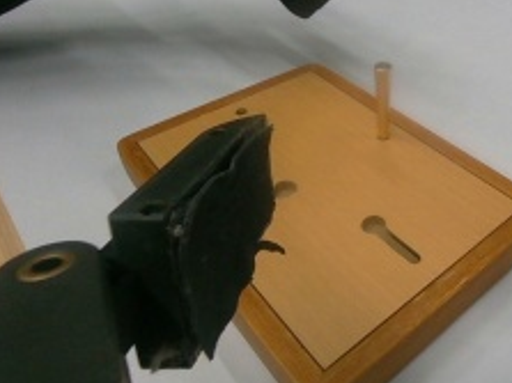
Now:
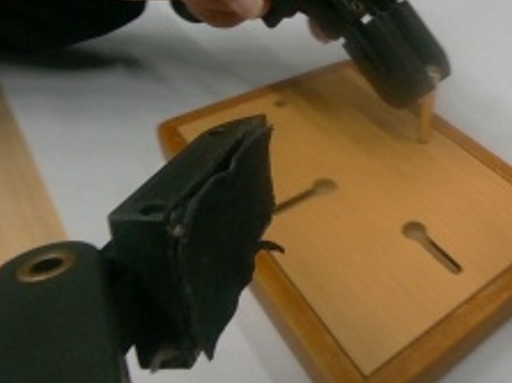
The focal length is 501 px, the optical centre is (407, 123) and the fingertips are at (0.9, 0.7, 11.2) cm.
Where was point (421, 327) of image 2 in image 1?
[380, 317]
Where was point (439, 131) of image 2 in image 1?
[398, 126]
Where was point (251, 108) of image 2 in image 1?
[215, 118]
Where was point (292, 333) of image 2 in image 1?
[252, 333]
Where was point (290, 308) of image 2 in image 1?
[250, 308]
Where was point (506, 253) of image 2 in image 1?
[464, 240]
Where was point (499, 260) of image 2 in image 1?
[458, 247]
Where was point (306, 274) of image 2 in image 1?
[265, 273]
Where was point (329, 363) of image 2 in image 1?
[288, 359]
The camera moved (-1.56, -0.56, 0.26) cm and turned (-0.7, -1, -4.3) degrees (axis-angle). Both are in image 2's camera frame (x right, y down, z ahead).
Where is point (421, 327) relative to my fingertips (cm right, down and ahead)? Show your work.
Same point in image 1: (380, 317)
Lens distortion: small
Without the rotation = (380, 317) rotated by (0.7, 1, 4.3) degrees = (375, 308)
Shift in x = 375 - 421 = -46 px
Pixels from centre = 375 - 407 = -32 px
Depth = (focal length * move right - pixels from centre * move ahead) / shift = (501 * (-1.56) - (-32) * 0.26) / (-46) = (-781.56 - (-8.32)) / (-46) = -773.24 / (-46) = 16.8 cm
Right of the camera = (x - centre x) * depth / focal length = (421 - 407) * 16.8 / 501 = 0.5 cm
Down from the camera = (y - centre y) * depth / focal length = (327 - 123) * 16.8 / 501 = 6.8 cm
Offset = (right, down, depth) - fingertips = (0.5, 6.8, 16.8) - (0.9, 0.7, 11.2) = (-0.4, 6.1, 5.6) cm
Between the fingers? no
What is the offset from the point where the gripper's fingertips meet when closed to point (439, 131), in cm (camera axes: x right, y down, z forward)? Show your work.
Same point in image 1: (398, 126)
Lens distortion: small
Without the rotation = (398, 126) rotated by (0.7, 1, 4.3) degrees = (407, 120)
Shift in x = 407 - 439 = -32 px
Pixels from centre = 407 - 407 = 0 px
Depth = (focal length * move right - pixels from centre * move ahead) / shift = (501 * (-1.56) - 0 * 0.26) / (-32) = (-781.56 - 0) / (-32) = -781.56 / (-32) = 24.4 cm
Right of the camera = (x - centre x) * depth / focal length = (439 - 407) * 24.4 / 501 = 1.6 cm
Down from the camera = (y - centre y) * depth / focal length = (131 - 123) * 24.4 / 501 = 0.4 cm
Offset = (right, down, depth) - fingertips = (1.6, 0.4, 24.4) - (0.9, 0.7, 11.2) = (0.7, -0.3, 13.2) cm
Between the fingers? no
